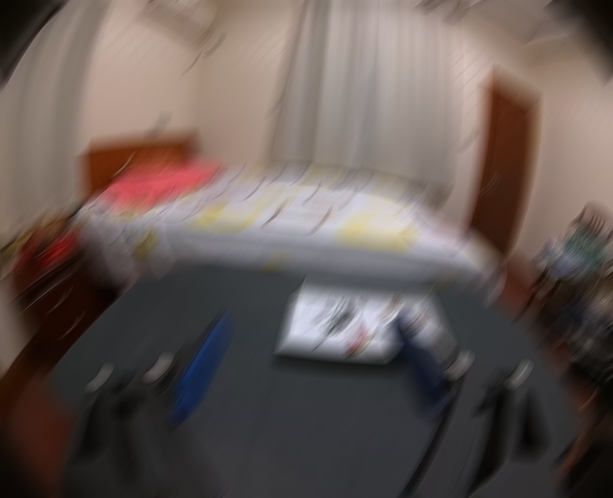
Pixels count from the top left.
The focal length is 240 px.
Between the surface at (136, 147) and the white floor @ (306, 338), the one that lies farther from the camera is the surface at (136, 147).
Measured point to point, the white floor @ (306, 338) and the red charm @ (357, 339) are 0.10m apart.
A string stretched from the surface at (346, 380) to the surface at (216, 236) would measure 0.62m.
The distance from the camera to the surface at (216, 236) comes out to 0.76m.
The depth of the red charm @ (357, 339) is 0.43m.
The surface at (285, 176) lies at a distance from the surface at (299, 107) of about 0.64m.
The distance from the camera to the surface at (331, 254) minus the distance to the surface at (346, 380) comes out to 0.38m.
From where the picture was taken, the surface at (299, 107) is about 1.71m away.
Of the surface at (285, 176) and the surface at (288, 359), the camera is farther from the surface at (285, 176).
